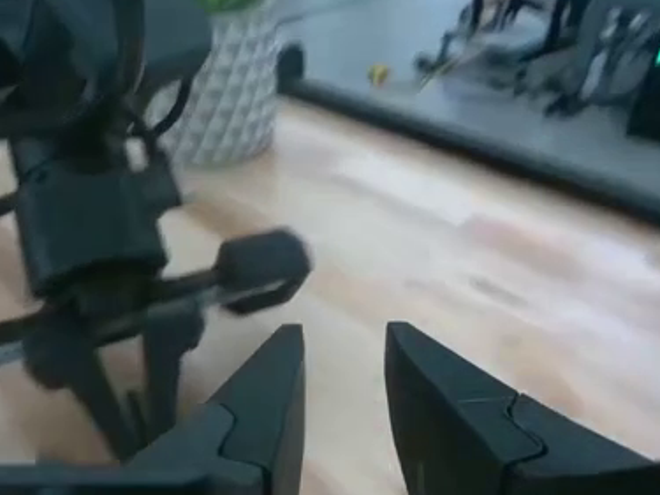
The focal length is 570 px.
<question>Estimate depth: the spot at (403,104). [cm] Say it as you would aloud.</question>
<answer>two hundred ninety-three centimetres</answer>
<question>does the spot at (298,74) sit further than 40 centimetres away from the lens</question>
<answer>yep</answer>
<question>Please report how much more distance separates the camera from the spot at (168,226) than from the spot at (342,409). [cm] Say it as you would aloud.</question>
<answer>thirteen centimetres</answer>
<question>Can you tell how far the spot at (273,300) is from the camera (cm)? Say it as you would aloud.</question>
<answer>thirty centimetres</answer>
